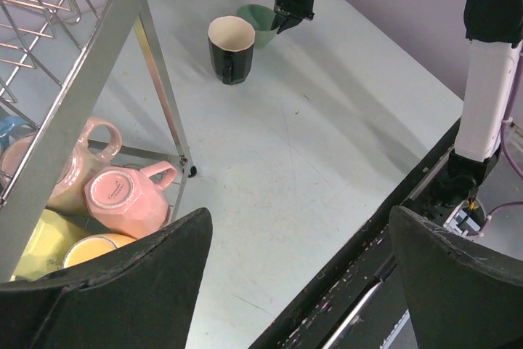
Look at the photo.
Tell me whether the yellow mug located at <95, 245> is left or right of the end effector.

left

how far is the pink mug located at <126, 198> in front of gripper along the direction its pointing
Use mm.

127

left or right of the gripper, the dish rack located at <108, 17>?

left

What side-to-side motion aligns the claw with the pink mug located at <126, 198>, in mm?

left by 200

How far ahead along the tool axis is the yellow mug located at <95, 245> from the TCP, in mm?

77

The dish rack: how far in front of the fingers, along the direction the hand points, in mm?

131

